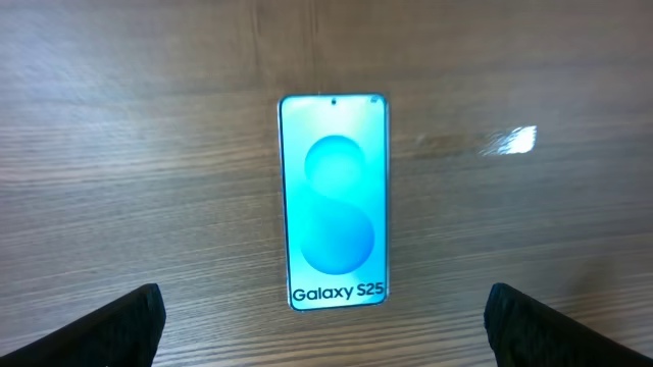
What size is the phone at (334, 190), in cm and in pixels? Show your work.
Actual size ≈ 14.2 cm
Opposite edges: (333, 95), (337, 307)
Size in the image = √((337 - 333)² + (307 - 95)²) = 212 px
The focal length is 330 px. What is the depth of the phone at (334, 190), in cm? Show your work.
Depth = focal length · actual size / size in the image = 330 · 14.2 / 212 = 22.1 cm
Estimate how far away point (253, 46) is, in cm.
20.3
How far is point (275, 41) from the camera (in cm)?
20.4
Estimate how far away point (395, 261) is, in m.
0.239
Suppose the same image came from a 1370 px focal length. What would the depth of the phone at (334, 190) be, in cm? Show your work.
Depth = focal length · actual size / size in the image = 1370 · 14.2 / 212 = 91.8 cm
